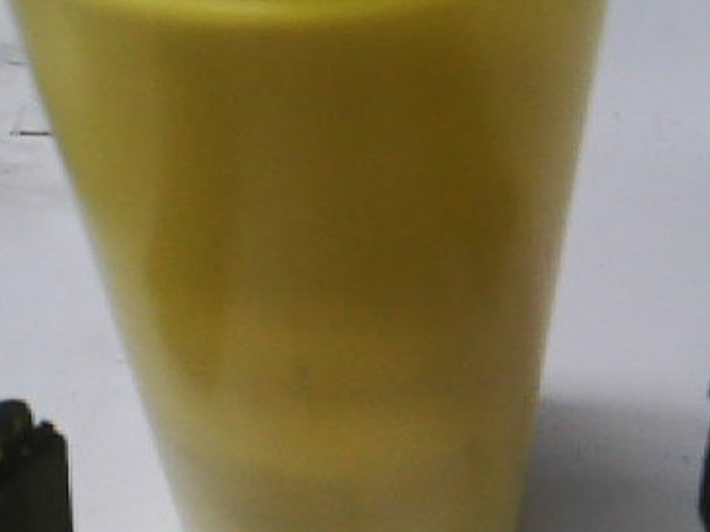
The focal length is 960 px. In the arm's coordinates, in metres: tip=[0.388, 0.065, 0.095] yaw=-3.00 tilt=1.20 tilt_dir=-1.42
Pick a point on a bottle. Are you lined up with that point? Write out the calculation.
Bottle: at (329, 143)
Going straight down, the gripper lands at: (384, 462)
Error right in the image ≈ -0.003 m
Error up in the image ≈ 0.002 m
Image right, in the arm's axes = (cos(yaw), sin(yaw)) = (cos(-3.00), sin(-3.00)) = (-0.990, -0.141)
Image up, in the arm's axes = (-sin(yaw), cos(yaw)) = (0.141, -0.990)
Move = error right × image right + error up × image up = -0.003 × (-0.990, -0.141) + 0.002 × (0.141, -0.990) = (0.003, -0.002) m
Goal = tip + move = (0.388, 0.065) + (0.003, -0.002) = (0.391, 0.063) m
Distance to move = √(0.003² + (-0.002)²) = 0.004 m
Lined up (within 0.02 m)? 0.004 < 0.02, so yes
